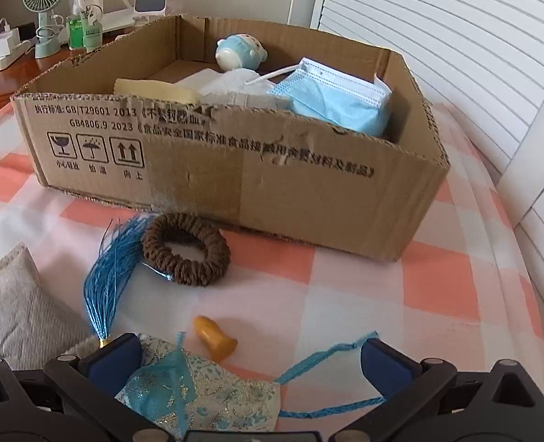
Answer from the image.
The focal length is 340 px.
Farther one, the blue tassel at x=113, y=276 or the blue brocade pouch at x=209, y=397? the blue tassel
